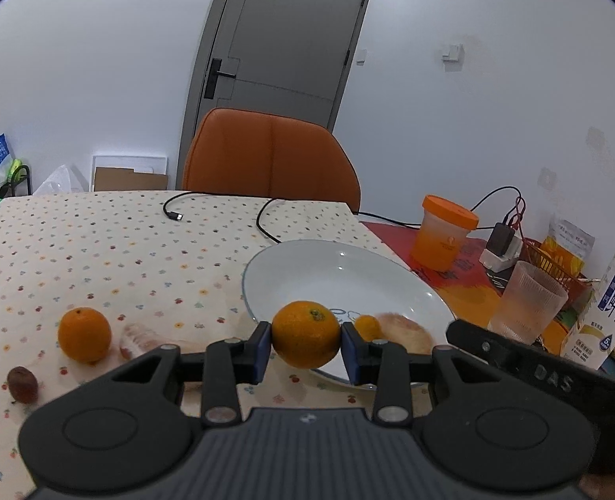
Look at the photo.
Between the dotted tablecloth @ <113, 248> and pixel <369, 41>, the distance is 1.708m.
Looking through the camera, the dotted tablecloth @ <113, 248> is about 0.287m away.
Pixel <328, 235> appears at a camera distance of 0.470m.
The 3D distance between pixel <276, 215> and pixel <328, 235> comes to 0.093m.
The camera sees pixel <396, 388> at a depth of 0.070m.
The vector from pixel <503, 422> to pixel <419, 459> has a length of 0.024m.
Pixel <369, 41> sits 1.355m from the camera.
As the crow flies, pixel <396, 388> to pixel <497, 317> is 0.334m.
